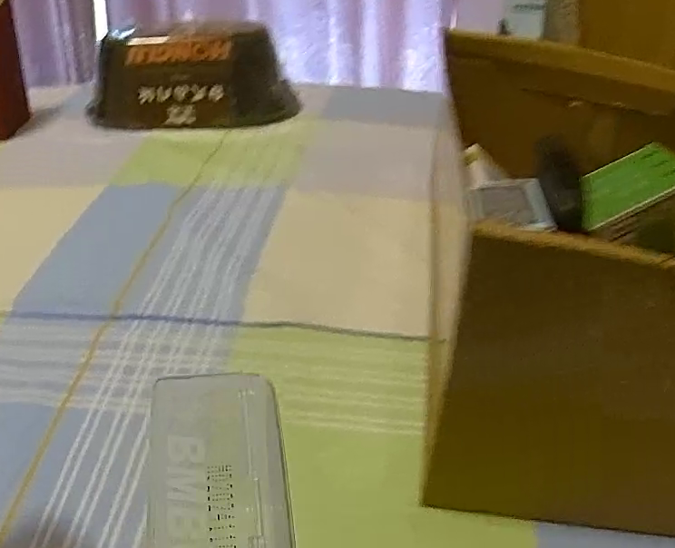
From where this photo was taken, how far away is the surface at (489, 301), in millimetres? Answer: 216 mm
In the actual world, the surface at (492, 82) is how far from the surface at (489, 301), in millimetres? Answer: 323 mm
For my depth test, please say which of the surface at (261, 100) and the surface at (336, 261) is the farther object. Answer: the surface at (261, 100)
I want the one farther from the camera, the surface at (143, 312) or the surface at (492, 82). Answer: the surface at (492, 82)
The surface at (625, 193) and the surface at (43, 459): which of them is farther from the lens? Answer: the surface at (43, 459)
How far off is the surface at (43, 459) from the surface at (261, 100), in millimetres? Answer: 437 mm
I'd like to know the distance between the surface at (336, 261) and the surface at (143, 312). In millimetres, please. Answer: 125 mm
